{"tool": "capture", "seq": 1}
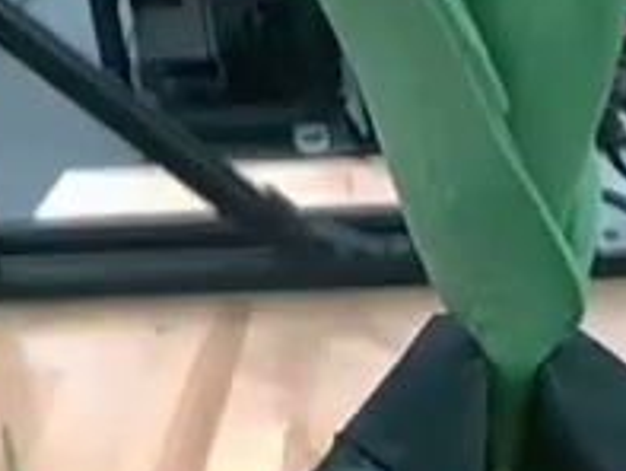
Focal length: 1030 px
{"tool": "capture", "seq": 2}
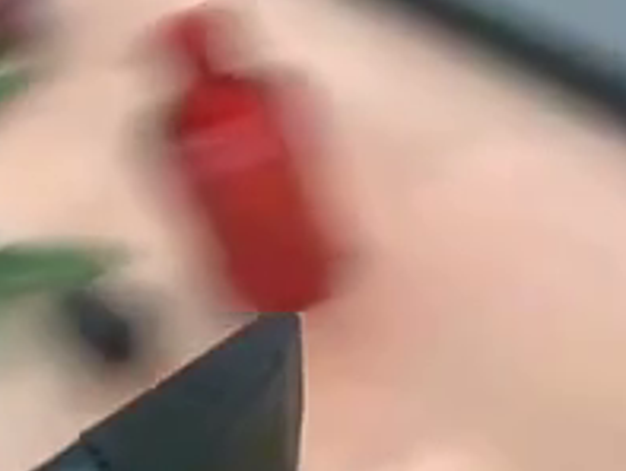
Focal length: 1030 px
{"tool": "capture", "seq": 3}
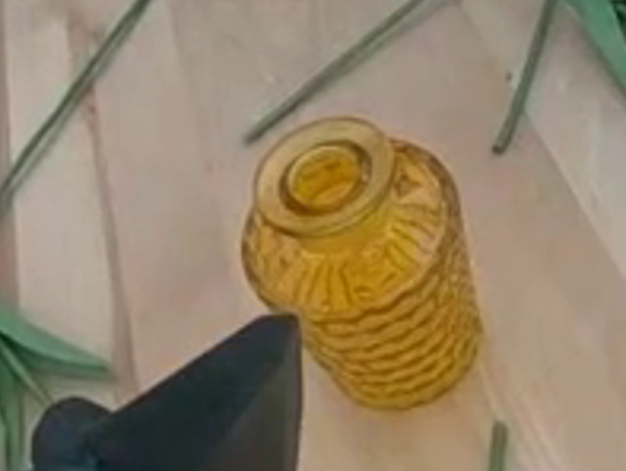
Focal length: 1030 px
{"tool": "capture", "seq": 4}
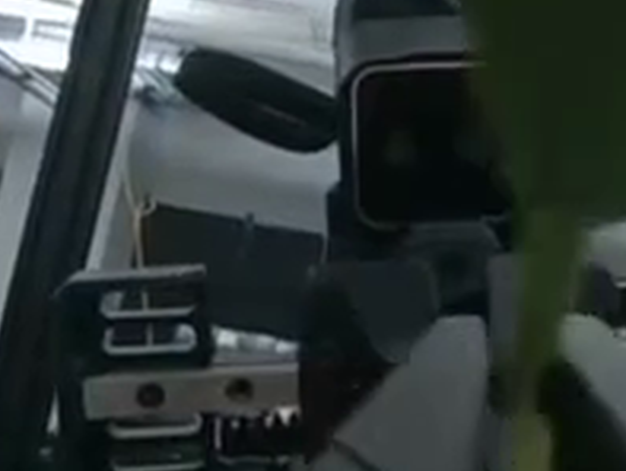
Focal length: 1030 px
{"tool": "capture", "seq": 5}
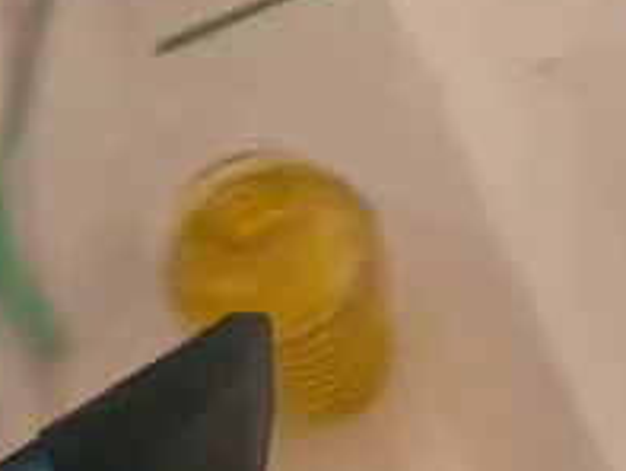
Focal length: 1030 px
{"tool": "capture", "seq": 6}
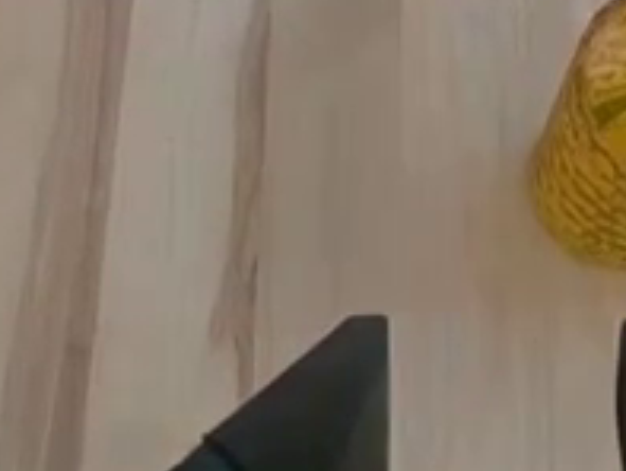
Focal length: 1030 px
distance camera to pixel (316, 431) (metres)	0.08
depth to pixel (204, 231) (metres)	0.33
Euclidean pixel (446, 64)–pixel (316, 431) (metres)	0.30
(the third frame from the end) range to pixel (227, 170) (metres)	4.92
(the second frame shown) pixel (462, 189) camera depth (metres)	0.44
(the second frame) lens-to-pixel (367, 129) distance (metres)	0.48
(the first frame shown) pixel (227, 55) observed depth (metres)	2.92
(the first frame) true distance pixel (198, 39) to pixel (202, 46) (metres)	0.02
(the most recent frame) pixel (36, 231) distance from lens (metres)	0.33
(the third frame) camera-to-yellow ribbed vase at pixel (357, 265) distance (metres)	0.31
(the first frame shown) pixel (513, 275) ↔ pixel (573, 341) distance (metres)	0.01
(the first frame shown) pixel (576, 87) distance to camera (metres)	0.09
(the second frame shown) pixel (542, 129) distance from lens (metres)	0.46
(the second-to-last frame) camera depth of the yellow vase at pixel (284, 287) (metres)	0.32
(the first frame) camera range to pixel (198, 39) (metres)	2.86
